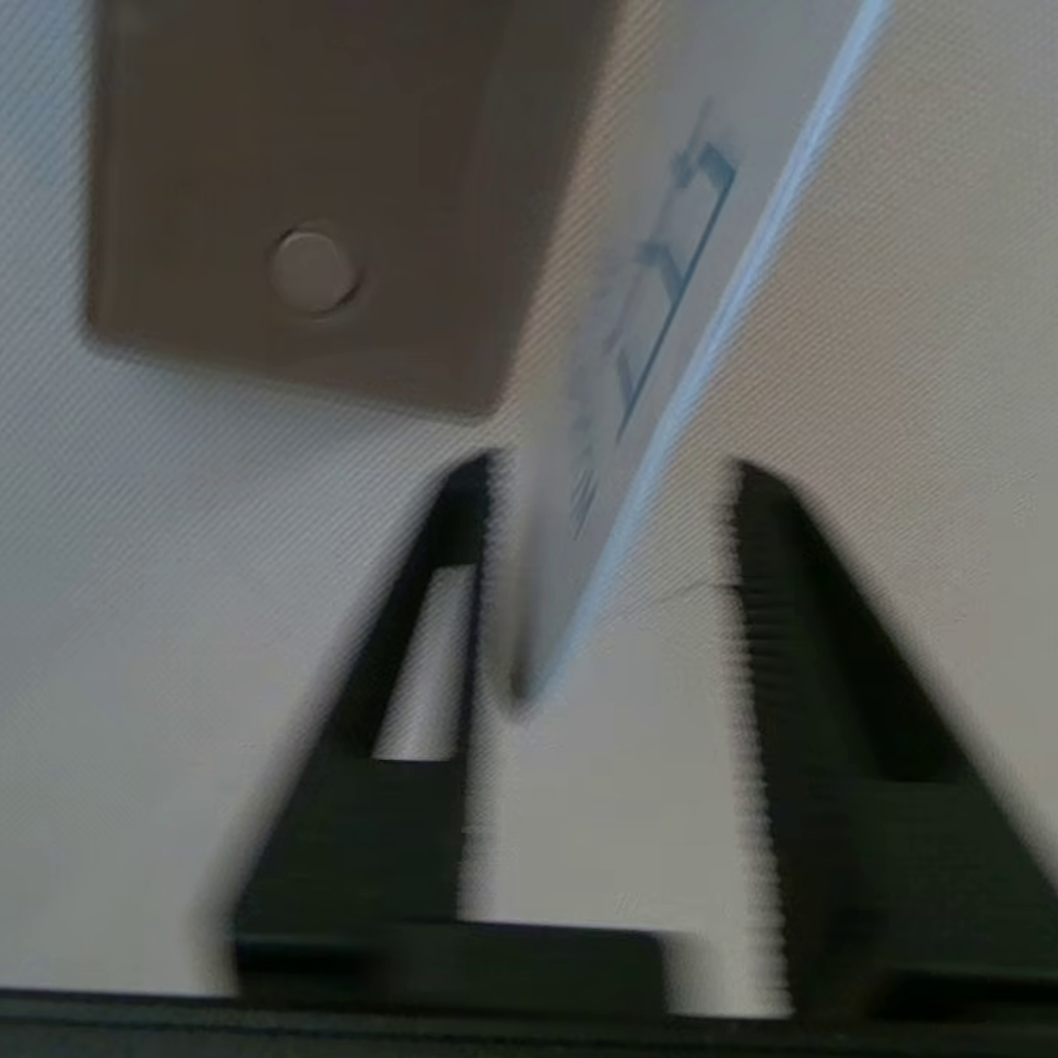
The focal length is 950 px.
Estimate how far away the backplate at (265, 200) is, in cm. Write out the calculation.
Physical span ≈ 7.9 cm
Endpoints: (89, 196), (557, 208)
Span in the image = √((557 - 89)² + (208 - 196)²) = 468 px
Depth = focal length · physical span / span in the image = 950 · 7.9 / 468 = 16.0 cm
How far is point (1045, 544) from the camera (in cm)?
19.8
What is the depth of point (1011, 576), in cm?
20.2
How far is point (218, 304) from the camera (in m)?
0.169
